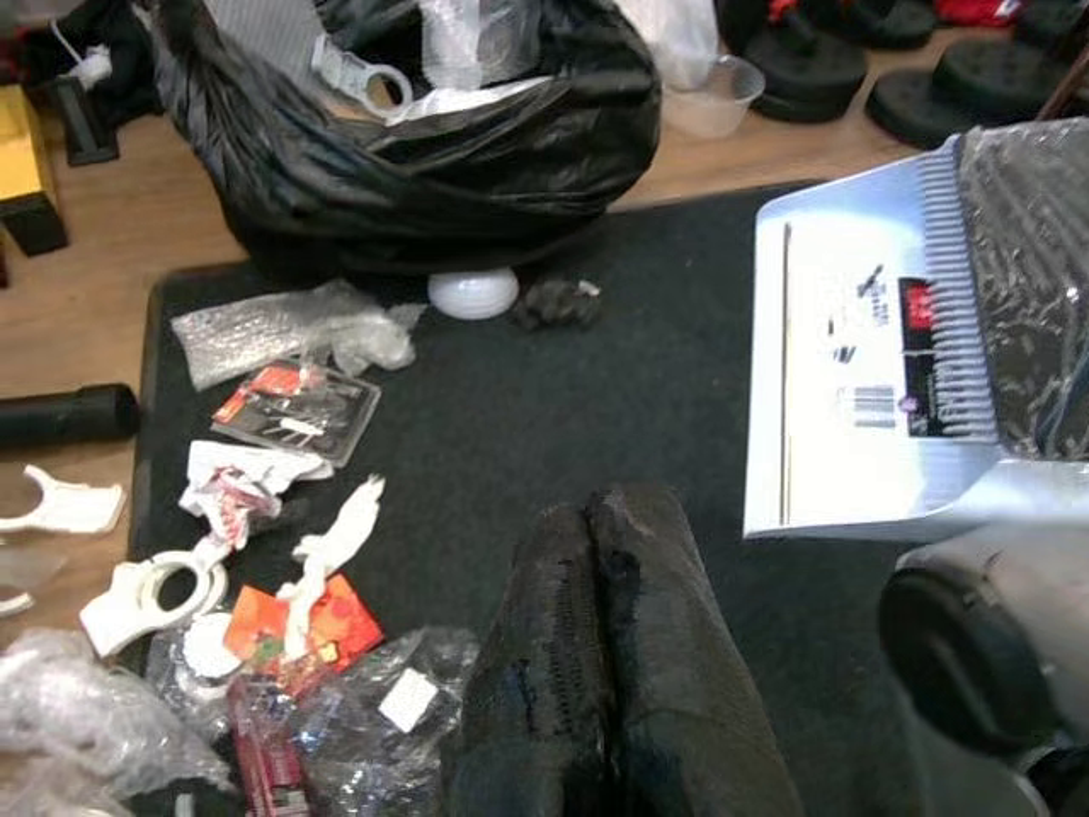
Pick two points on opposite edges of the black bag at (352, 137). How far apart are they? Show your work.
Actual size ≈ 46.5 cm
Opposite edges: (186, 137), (657, 137)
Size in the image = 657 − 186 = 471 px
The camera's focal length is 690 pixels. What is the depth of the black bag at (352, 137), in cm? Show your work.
Distance = focal length × actual size ÷ size in the image = 690 × 46.5 ÷ 471 = 68.1 cm
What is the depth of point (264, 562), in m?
0.57
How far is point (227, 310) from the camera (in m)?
0.71
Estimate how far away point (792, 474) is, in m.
0.42
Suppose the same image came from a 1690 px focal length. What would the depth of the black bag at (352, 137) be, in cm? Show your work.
Distance = focal length × actual size ÷ size in the image = 1690 × 46.5 ÷ 471 = 166.8 cm
